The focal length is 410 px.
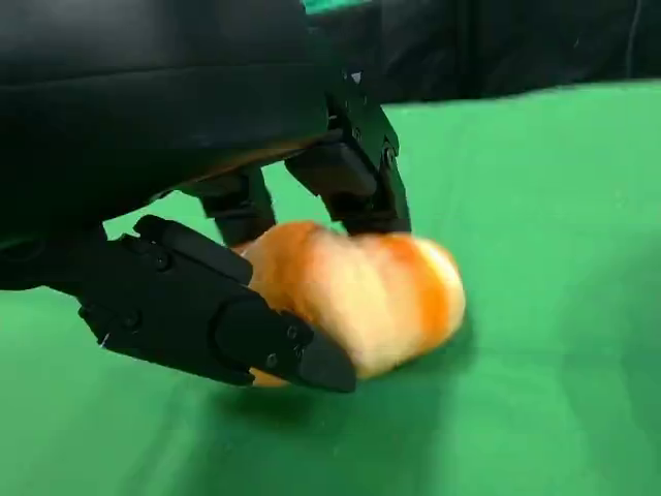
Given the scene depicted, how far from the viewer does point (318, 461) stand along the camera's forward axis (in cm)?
12.9

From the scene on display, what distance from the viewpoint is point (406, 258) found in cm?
13.9

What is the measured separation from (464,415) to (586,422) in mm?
35

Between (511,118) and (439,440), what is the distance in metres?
0.302

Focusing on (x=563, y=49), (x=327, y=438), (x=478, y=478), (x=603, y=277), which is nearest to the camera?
(x=478, y=478)

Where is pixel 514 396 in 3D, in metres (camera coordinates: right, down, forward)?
(0.059, 0.049, 0.134)

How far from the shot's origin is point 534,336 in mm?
152

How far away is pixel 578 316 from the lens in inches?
6.12

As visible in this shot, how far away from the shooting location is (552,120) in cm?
32.3

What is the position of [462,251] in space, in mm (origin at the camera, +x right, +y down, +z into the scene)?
(64, 1, 207)

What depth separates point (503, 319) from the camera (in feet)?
0.534

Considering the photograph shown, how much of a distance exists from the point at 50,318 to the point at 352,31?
1.987 ft

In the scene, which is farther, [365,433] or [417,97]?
[417,97]

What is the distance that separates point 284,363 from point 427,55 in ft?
2.114

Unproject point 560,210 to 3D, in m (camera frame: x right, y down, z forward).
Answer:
(0.121, -0.021, 0.219)

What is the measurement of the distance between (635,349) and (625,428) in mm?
33

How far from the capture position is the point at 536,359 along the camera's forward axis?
0.472ft

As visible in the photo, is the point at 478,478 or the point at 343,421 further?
the point at 343,421

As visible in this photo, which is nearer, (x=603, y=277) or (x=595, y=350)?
(x=595, y=350)

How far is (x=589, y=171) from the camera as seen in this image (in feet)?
0.812

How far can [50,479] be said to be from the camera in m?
0.146

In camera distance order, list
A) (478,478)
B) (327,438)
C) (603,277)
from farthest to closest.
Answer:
(603,277) > (327,438) > (478,478)
